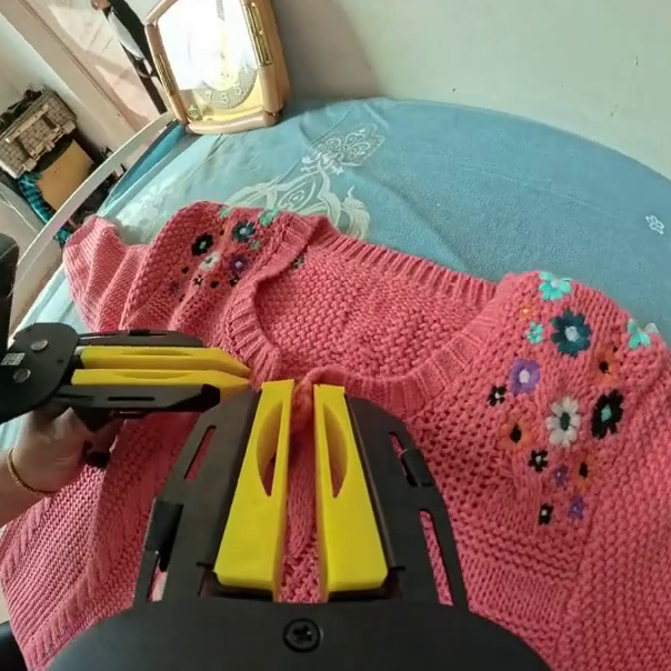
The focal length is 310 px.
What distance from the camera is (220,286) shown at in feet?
0.966

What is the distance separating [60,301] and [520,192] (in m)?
0.728

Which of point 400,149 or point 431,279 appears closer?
point 431,279

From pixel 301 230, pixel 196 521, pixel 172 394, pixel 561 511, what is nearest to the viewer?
pixel 196 521

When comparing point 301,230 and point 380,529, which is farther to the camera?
point 301,230

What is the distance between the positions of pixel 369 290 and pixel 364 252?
0.042 metres

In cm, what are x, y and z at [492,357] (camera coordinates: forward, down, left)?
(17.4, 1.0, -9.4)

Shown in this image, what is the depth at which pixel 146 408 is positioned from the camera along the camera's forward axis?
174 mm

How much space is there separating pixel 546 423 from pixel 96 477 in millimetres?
366

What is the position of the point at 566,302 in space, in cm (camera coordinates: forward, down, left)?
(16.0, -2.5, -13.8)

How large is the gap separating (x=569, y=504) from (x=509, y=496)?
0.036 metres

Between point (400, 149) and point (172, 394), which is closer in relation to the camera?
point (172, 394)

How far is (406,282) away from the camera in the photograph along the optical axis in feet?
0.788

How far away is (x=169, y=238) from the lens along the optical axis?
0.299 meters

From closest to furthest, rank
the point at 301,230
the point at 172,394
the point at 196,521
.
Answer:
the point at 196,521, the point at 172,394, the point at 301,230

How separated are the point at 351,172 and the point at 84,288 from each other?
1.426 feet

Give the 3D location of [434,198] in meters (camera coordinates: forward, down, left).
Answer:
(0.292, -0.138, -0.099)

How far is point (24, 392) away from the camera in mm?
138

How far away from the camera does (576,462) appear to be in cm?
12.8

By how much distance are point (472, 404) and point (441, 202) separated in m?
0.209

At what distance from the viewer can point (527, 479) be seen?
0.134 m

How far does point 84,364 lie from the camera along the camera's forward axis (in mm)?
183

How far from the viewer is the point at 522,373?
0.159 metres
